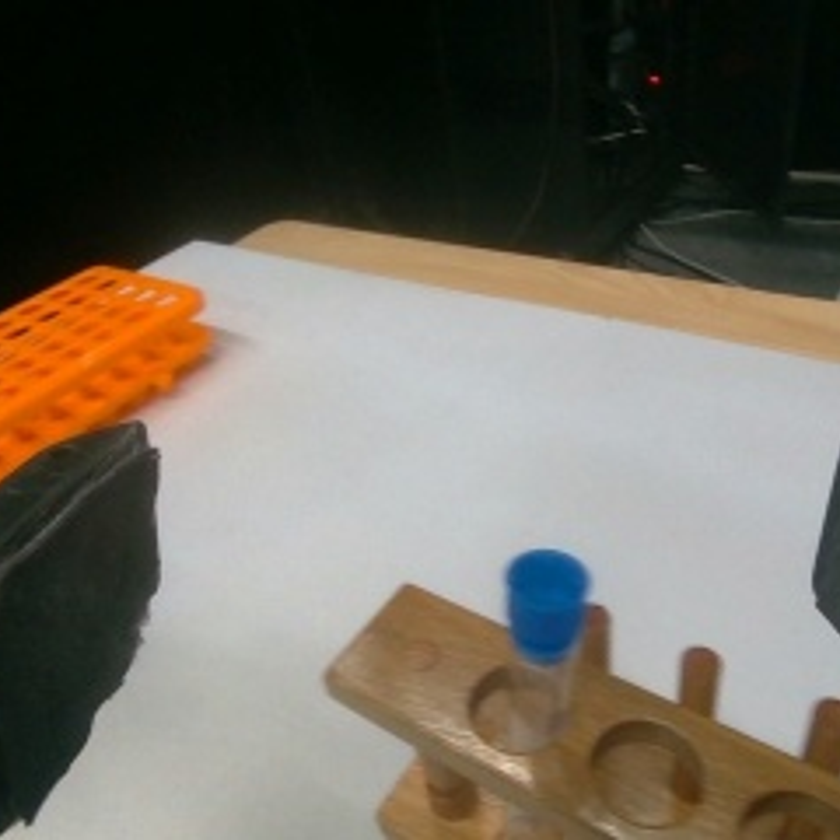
Toward the orange plastic rack located at (61,362): must the blue cap located at (547,572) shift left or right in the frame?
Answer:
left
In the image, should the orange plastic rack located at (61,362) move up or down to reach the wooden peg rack located at (642,775)?
Answer:
down
one word, left or right: which side of the wooden peg rack located at (642,775) is the orange plastic rack located at (61,362) on in the picture?
Answer:
left
To get the orange plastic rack located at (61,362) over to the wooden peg rack located at (642,775), would it have to move closer to the camera or farther from the camera?
Answer:
closer
Camera-relative depth: does the blue cap located at (547,572) move closer or farther to get to the orange plastic rack located at (61,362)?
Answer:
farther
Compared to the blue cap located at (547,572), which way vertically is the wooden peg rack located at (642,775) in the image, down or up?
Answer:
down
